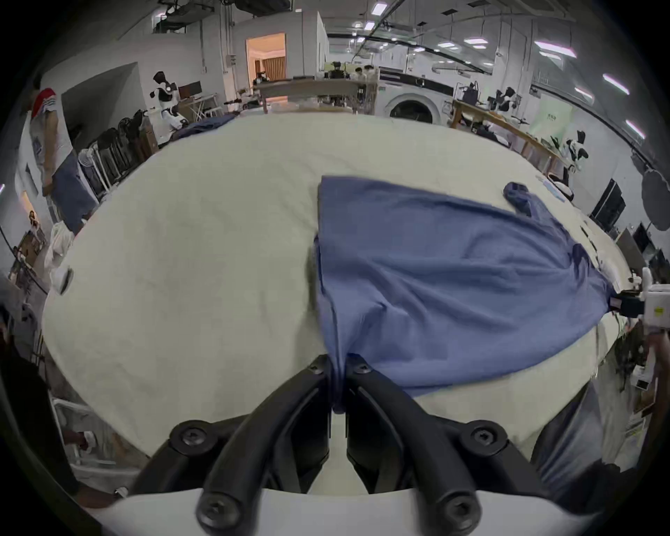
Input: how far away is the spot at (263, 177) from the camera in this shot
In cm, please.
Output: roughly 32.0 cm
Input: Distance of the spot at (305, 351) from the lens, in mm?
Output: roughly 165 mm
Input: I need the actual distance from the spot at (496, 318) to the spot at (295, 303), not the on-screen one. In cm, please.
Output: roughly 22.3 cm
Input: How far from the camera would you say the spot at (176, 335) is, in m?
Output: roughly 0.159 m
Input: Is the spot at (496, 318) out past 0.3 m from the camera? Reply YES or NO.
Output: NO
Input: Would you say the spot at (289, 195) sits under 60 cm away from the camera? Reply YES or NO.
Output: YES
